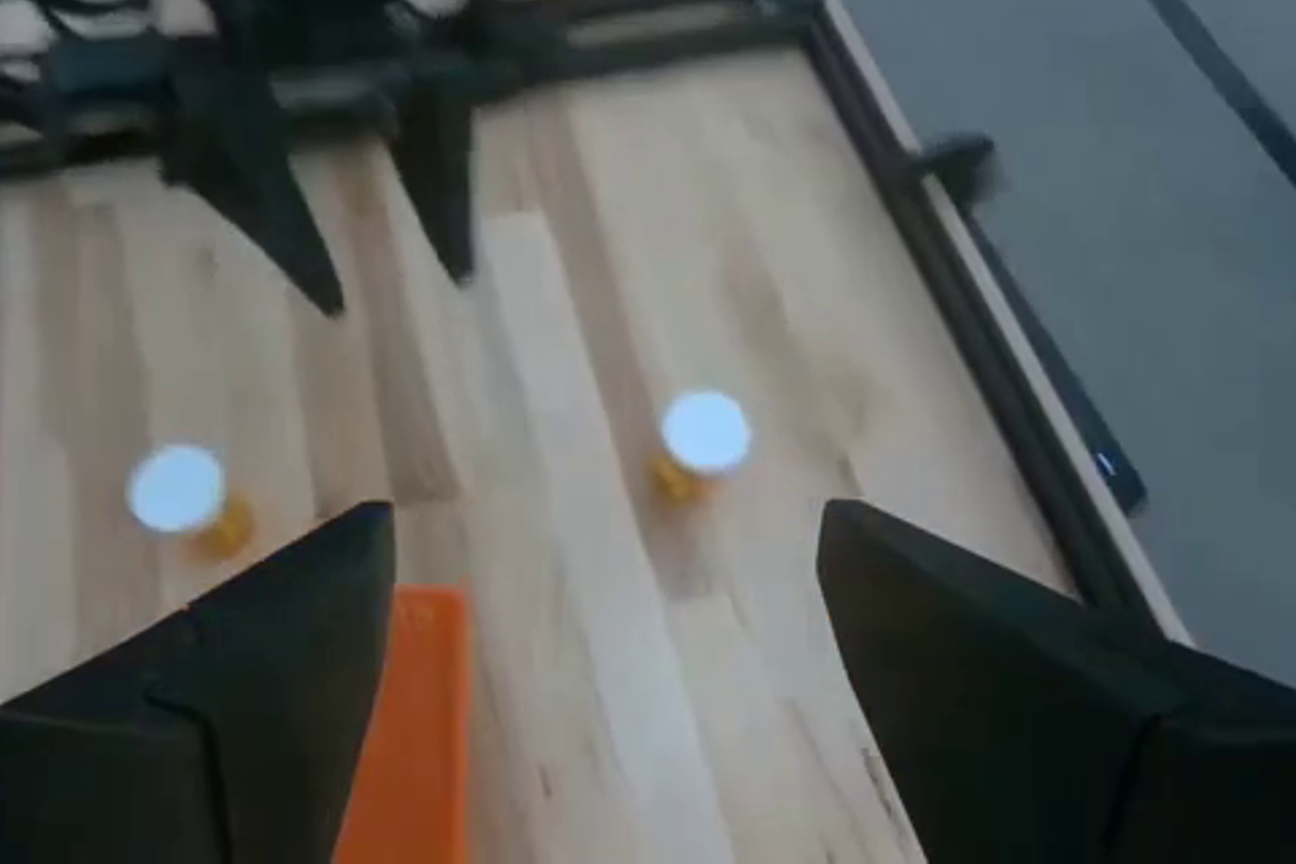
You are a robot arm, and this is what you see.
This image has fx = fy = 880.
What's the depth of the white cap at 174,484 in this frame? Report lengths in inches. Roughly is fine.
17 in
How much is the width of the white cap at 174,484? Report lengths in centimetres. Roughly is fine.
5 cm
